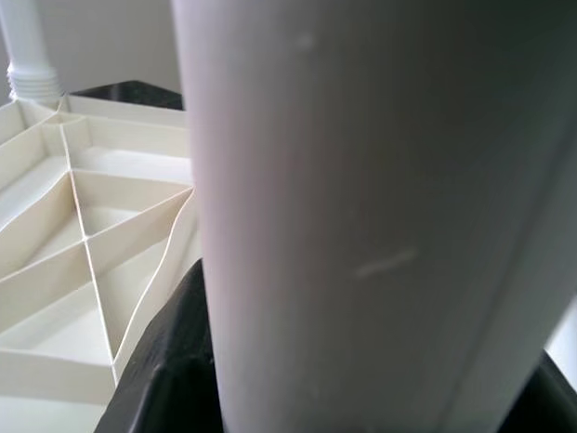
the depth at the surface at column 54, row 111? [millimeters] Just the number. 360
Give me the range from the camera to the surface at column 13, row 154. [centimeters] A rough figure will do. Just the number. 33
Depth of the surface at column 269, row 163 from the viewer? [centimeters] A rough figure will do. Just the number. 5
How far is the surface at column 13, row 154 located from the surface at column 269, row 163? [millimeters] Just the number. 372
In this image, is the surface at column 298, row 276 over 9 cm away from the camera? no
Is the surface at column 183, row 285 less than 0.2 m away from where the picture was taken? yes
